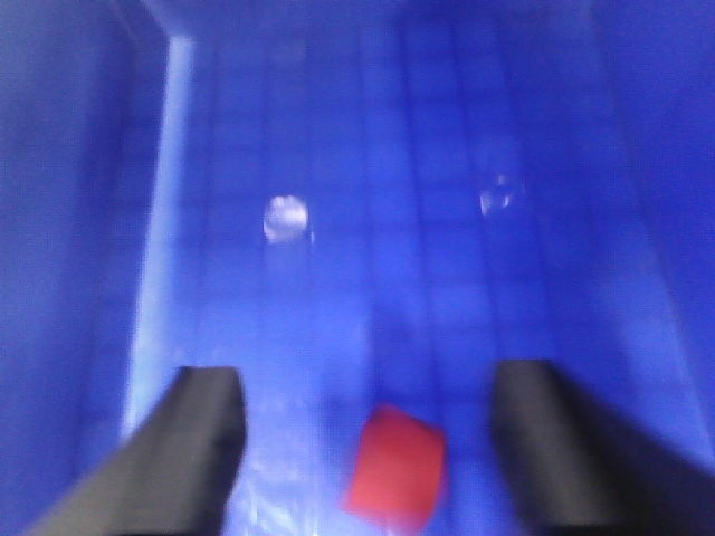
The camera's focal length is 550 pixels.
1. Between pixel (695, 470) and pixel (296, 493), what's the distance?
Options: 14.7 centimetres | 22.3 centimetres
22.3 centimetres
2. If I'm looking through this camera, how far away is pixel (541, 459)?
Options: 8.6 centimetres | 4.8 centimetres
8.6 centimetres
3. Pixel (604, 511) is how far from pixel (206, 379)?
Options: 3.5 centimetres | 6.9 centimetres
6.9 centimetres
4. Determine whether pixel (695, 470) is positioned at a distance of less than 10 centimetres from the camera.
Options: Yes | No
Yes
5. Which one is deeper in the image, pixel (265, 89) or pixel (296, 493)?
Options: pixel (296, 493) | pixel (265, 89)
pixel (265, 89)
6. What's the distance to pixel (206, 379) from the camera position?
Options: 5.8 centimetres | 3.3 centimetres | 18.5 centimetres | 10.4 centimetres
10.4 centimetres
